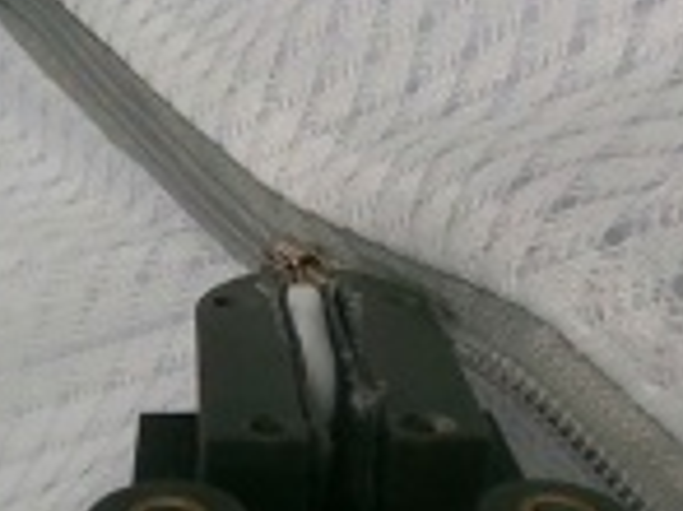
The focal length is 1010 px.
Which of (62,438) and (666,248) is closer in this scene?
(666,248)

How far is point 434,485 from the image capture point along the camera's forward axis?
0.072m

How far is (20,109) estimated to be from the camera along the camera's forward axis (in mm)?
168

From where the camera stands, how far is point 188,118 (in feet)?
0.495

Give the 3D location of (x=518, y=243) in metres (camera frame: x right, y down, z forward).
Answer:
(0.017, -0.001, 0.104)

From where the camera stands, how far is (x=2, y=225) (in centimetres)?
15.8

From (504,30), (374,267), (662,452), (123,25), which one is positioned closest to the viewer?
(662,452)

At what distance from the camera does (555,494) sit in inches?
2.72

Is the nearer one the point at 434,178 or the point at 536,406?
the point at 536,406

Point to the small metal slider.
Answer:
(299, 262)

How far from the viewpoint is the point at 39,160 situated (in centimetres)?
16.2

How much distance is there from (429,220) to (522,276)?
15mm

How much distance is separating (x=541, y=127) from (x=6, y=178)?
0.087 meters

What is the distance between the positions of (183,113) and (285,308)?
0.066 metres

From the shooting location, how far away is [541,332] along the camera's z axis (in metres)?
0.097

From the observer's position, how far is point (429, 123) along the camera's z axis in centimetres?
12.8

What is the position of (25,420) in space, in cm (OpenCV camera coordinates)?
(-4.4, 2.3, 13.6)

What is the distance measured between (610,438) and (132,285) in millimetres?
72
